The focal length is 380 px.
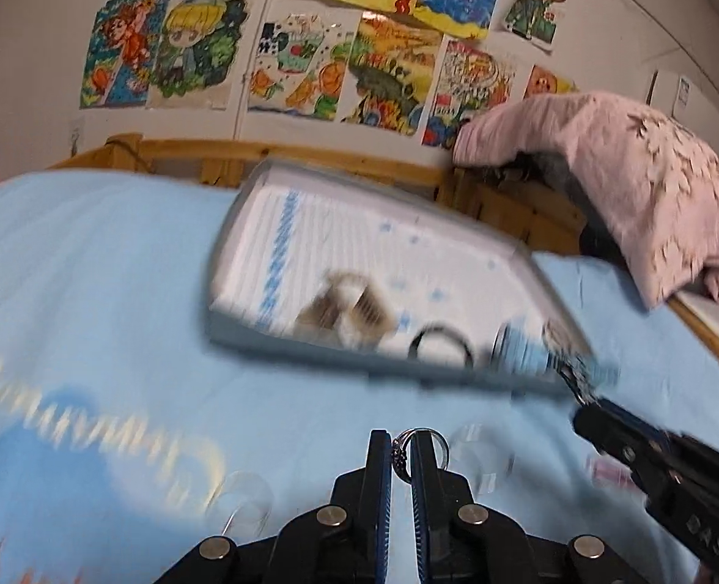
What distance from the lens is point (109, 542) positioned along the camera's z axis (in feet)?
0.36

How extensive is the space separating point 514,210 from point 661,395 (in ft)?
2.38

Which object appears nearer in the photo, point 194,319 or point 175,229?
point 194,319

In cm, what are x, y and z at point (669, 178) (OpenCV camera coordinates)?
(49.6, -21.4, 44.9)

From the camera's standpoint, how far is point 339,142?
1.09 m

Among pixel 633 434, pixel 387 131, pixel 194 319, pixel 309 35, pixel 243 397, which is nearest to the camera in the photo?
pixel 633 434

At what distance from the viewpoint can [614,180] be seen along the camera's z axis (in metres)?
0.53

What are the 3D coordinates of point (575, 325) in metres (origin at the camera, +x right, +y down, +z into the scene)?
(0.237, 0.031, 0.366)

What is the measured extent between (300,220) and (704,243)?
70.2 cm

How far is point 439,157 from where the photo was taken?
1.17 m

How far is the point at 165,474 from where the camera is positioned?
0.15 metres

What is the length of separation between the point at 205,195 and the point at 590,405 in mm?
365

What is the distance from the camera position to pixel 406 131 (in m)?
1.11

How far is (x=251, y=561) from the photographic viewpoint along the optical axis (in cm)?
6.0

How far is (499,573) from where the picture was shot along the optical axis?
0.05m

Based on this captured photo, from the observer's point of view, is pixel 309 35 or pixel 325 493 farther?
pixel 309 35

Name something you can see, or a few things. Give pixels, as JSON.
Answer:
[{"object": "bed", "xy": [69, 287]}, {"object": "ring", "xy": [400, 460]}]

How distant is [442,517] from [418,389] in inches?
7.53
